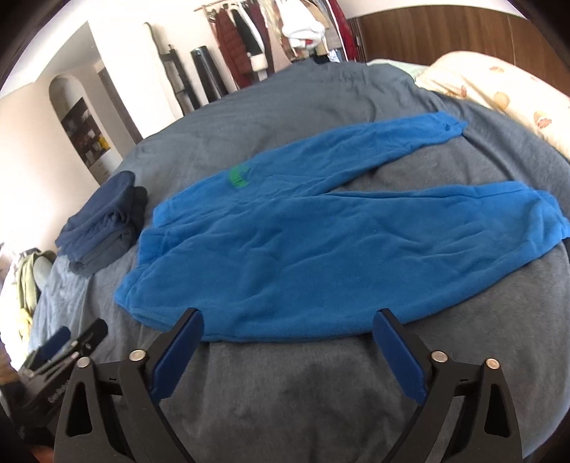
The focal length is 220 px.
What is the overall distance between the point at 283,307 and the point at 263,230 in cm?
8.8

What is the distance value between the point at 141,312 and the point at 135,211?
0.809 feet

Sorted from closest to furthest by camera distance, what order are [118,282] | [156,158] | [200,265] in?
[200,265], [118,282], [156,158]

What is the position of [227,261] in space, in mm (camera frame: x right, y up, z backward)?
(-62, -18, -216)

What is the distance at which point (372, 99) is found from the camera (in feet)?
1.57

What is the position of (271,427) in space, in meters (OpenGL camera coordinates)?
(-0.012, -0.129, -0.113)

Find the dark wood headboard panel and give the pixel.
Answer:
(445,36)

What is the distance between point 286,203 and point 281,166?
13.5cm

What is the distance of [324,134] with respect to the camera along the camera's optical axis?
0.37m

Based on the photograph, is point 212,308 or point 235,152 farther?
point 235,152

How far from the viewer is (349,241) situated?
0.19 metres

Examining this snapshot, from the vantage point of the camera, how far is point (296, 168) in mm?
326

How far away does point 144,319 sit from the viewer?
196mm

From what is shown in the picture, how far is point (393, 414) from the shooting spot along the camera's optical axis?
0.10 meters

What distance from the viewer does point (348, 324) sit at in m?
0.14

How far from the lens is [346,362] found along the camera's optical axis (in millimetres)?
129

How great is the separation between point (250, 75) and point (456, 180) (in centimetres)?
156.7

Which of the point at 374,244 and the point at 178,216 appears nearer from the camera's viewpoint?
the point at 374,244
